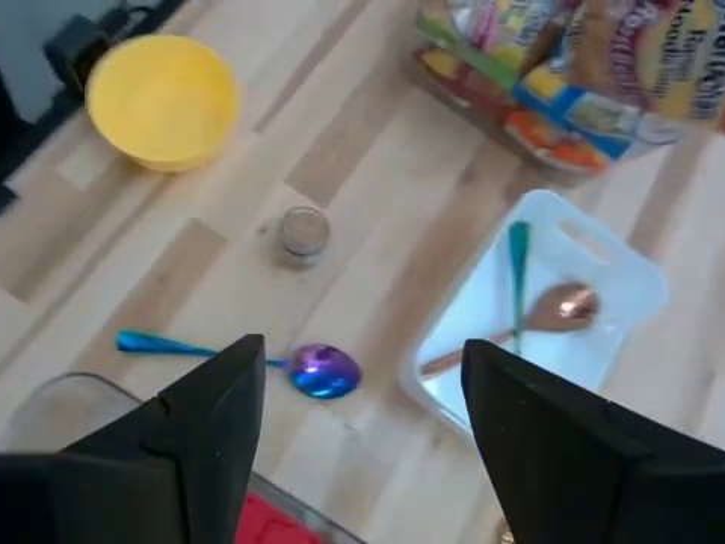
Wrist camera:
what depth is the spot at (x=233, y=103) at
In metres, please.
0.406 meters
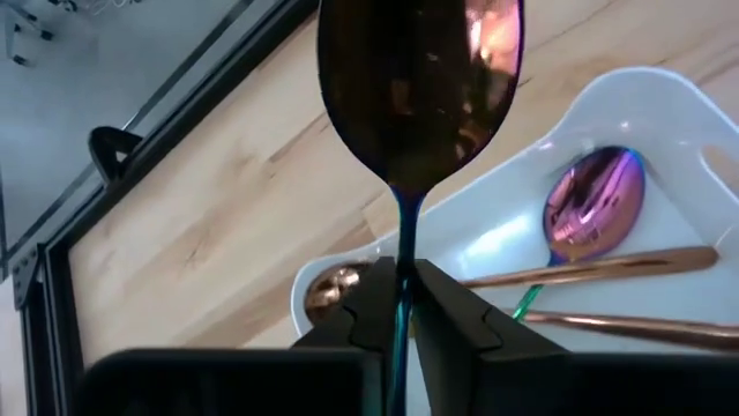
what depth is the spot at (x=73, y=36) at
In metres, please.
2.605 meters
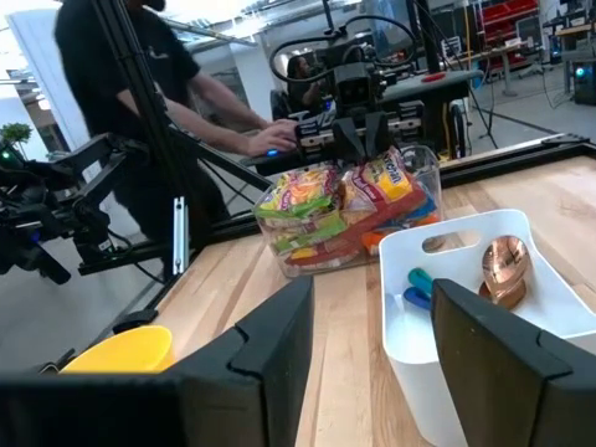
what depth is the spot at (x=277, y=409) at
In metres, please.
0.069 meters
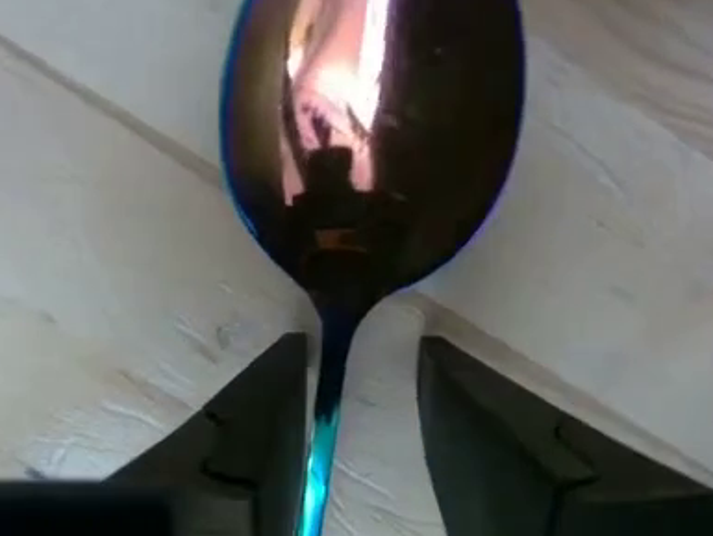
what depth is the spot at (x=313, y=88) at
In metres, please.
0.076 meters
